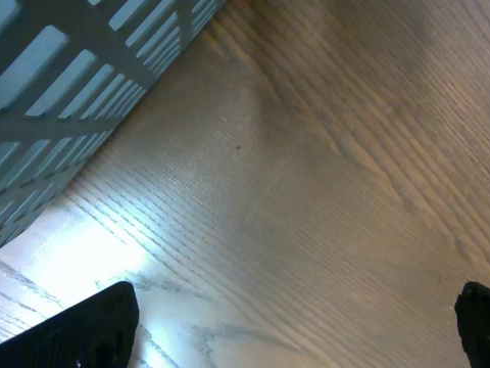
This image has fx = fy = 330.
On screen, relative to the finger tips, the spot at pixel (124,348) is lower.
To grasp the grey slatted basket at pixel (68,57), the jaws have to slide left.
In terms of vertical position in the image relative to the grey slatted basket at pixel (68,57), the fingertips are further down.
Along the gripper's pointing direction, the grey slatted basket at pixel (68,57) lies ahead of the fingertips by 1.9 in.
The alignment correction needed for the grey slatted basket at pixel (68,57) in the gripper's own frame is 3.0 in left and 2.4 in up.
